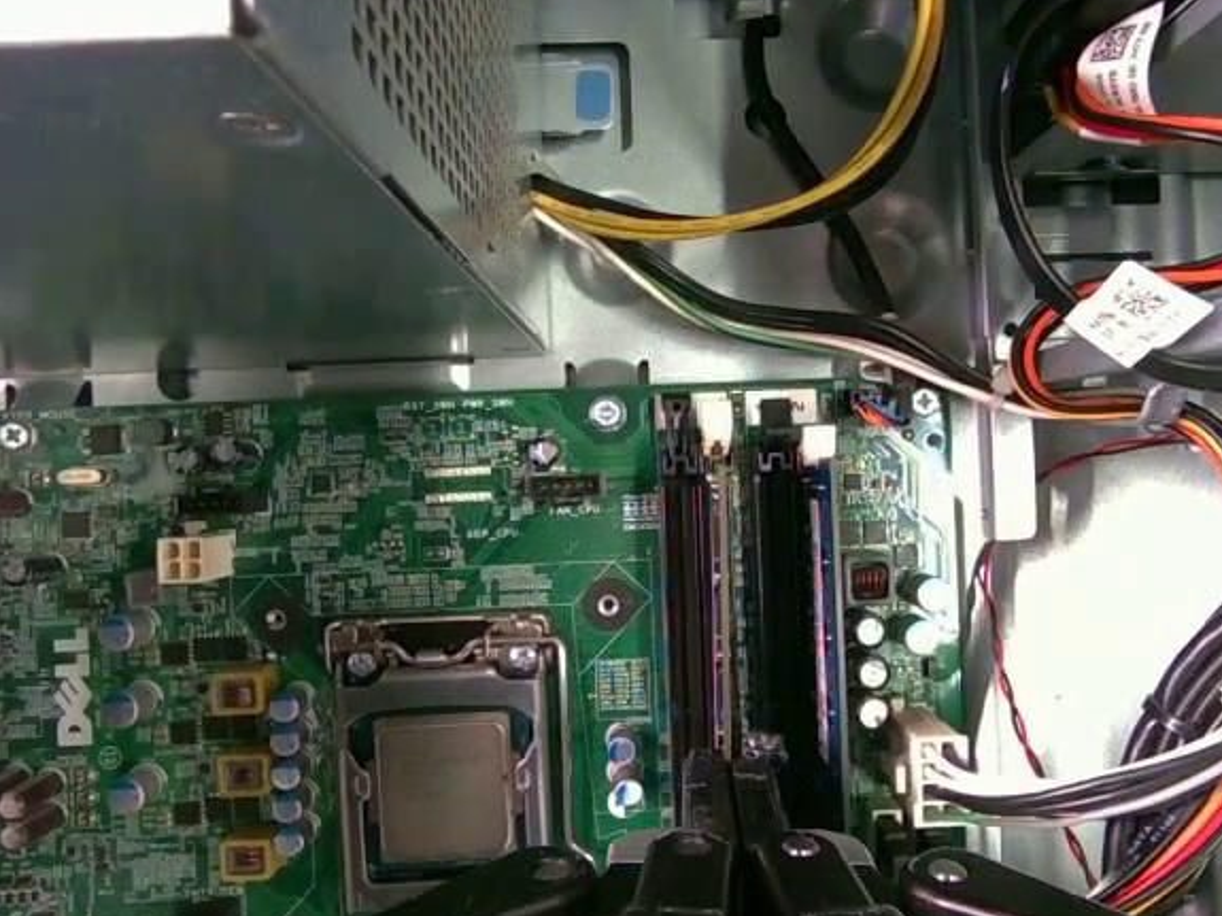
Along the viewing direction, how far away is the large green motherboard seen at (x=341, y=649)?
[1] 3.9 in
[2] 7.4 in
[2]
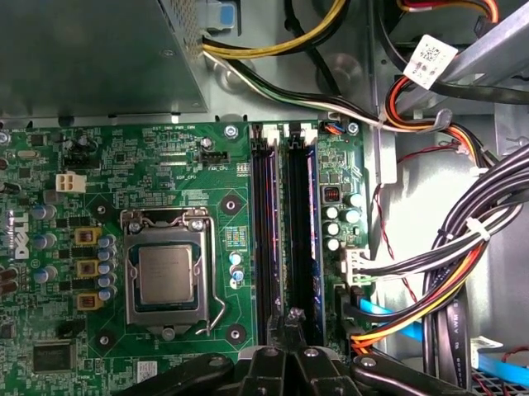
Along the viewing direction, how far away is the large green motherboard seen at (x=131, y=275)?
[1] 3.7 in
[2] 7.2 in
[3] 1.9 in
[2]
